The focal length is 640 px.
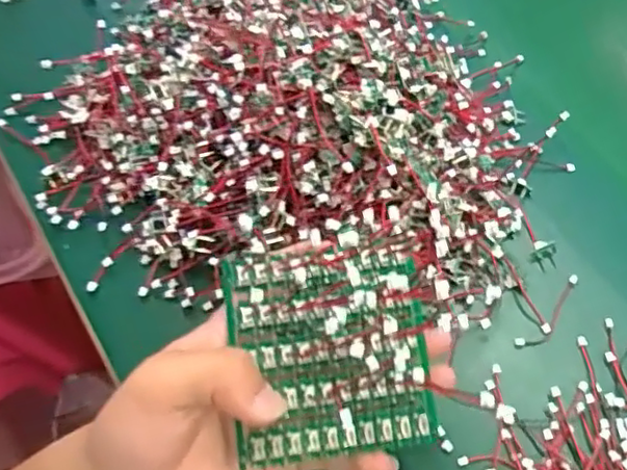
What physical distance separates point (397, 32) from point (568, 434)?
0.799ft

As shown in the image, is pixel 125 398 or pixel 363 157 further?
pixel 363 157

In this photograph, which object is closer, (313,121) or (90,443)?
(90,443)

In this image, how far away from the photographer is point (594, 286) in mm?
339

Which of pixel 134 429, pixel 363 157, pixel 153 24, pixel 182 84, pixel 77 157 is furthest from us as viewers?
pixel 153 24

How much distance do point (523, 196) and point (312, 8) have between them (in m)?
0.170

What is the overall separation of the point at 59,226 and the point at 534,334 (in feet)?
0.921

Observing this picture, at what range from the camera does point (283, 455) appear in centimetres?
26.7

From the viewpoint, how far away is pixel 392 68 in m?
0.362

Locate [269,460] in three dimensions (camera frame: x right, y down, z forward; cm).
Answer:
(-1.6, 9.2, 26.8)

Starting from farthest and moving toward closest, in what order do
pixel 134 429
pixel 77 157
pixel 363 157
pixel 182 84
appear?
pixel 77 157 → pixel 182 84 → pixel 363 157 → pixel 134 429

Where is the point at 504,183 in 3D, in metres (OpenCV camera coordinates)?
(0.114, -0.031, 0.370)

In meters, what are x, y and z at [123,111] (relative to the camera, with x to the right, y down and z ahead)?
(-0.112, -0.075, 0.414)

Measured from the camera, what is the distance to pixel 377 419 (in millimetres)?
265

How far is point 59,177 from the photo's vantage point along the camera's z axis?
424 mm

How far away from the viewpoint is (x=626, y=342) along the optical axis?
32.0 cm

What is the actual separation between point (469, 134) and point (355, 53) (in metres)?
0.081

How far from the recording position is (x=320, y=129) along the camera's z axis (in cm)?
34.3

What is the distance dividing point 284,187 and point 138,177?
10.2 cm

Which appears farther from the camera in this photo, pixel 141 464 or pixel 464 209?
pixel 464 209

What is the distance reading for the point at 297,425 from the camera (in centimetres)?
27.0

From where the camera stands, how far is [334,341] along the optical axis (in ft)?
0.894

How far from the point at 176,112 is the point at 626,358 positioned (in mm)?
283
